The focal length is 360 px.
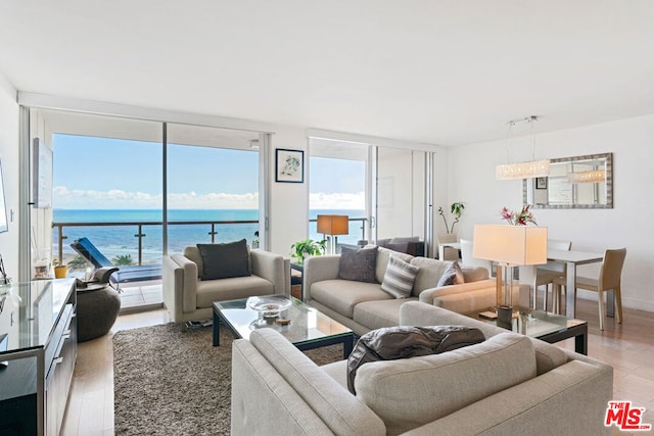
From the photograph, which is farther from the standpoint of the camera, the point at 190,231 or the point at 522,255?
the point at 190,231

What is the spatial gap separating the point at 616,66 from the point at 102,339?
491 centimetres

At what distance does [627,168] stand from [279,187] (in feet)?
14.6

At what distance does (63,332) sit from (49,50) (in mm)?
2001

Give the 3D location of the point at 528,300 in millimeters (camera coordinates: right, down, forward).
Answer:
(1491, 611, 2689)

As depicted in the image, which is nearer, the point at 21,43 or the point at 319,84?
the point at 21,43

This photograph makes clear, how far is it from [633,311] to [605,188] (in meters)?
1.56

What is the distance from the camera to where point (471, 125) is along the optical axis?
498 cm

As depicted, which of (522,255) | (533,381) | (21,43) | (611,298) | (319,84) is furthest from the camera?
(611,298)

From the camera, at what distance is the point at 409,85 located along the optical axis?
3.35m

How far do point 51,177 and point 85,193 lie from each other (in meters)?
0.60

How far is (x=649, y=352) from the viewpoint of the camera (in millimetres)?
3064

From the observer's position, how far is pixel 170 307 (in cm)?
355

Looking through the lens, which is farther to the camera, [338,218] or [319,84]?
[338,218]

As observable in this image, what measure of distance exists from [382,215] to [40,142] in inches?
187

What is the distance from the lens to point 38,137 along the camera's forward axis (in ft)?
13.3

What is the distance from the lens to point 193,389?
7.75 ft

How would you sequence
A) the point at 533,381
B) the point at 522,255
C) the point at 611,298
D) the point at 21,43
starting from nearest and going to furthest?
the point at 533,381 < the point at 522,255 < the point at 21,43 < the point at 611,298

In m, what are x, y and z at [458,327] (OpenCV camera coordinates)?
(0.49, 0.41, 1.35)

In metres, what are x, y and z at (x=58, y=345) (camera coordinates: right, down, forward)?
(-1.44, 0.68, 1.95)

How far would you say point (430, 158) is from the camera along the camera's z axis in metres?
6.71

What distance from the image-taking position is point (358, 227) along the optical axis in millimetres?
6301

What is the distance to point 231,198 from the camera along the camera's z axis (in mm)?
5223
